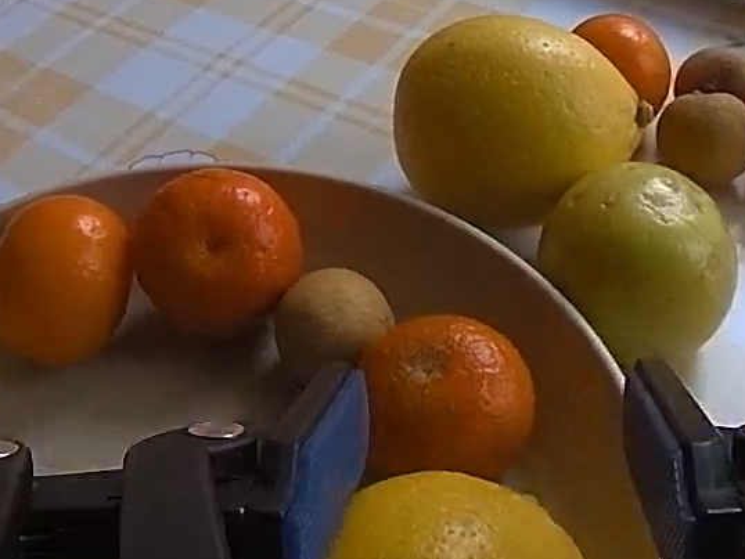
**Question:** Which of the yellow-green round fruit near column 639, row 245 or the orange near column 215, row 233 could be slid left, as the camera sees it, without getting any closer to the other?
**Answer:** The orange

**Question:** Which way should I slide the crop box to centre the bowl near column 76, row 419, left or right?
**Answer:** Left

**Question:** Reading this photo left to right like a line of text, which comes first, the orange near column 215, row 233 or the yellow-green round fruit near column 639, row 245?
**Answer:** The orange

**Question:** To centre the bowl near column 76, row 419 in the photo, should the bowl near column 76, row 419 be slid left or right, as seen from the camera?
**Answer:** Right

